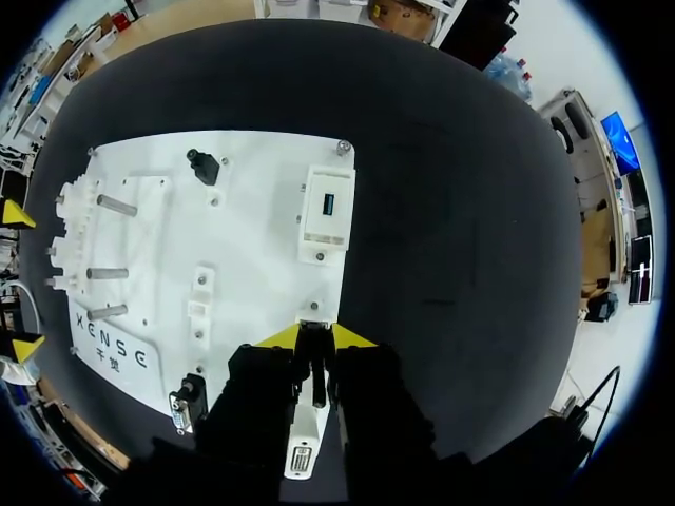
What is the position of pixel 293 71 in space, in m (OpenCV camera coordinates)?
(-0.030, -0.165, 0.159)

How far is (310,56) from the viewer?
0.163 m

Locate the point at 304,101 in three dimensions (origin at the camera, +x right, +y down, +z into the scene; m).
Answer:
(-0.018, -0.121, 0.157)

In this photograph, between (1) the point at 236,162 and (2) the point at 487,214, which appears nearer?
(1) the point at 236,162

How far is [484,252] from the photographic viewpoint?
0.163 metres

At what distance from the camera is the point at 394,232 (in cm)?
15.5

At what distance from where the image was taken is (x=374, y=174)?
15.7 cm

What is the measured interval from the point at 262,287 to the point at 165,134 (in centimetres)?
16.1

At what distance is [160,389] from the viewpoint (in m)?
0.120

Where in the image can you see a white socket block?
(304, 435)

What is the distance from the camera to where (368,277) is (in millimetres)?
150

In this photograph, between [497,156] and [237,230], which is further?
[497,156]

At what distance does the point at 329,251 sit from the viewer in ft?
0.452

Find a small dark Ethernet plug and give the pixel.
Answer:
(314, 357)

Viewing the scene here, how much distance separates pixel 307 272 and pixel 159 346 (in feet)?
0.435

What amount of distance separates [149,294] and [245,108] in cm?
16.7

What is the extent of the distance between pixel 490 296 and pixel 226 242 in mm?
224

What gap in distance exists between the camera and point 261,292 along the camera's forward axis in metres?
0.134

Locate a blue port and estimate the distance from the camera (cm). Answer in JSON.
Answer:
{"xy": [326, 208], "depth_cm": 12.0}

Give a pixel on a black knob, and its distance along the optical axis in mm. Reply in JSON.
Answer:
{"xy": [204, 166], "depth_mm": 107}
